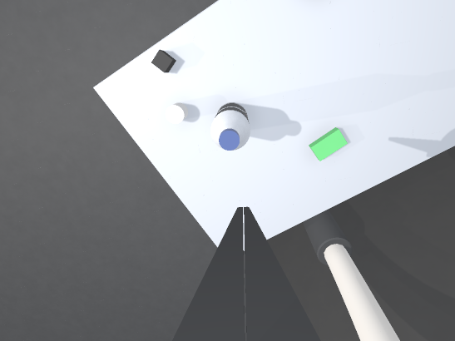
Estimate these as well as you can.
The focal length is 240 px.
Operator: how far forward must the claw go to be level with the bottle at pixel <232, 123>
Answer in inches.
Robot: Around 9.0 inches forward.
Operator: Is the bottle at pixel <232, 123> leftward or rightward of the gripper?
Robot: Left, no doubt.
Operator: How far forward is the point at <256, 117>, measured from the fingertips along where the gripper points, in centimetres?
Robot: I'd say 37.9 centimetres.
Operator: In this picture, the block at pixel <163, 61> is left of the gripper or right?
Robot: Confirmed: left.
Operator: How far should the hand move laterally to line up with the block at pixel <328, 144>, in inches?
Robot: Around 7.3 inches to the right.
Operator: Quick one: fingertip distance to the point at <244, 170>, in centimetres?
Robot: 40.1 centimetres away.
